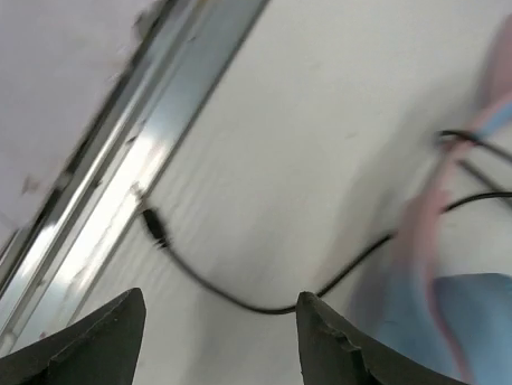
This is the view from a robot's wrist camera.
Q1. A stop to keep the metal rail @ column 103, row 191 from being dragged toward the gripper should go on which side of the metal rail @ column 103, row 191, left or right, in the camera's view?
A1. Right.

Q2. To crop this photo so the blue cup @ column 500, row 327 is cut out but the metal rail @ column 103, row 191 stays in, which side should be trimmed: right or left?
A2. Right.

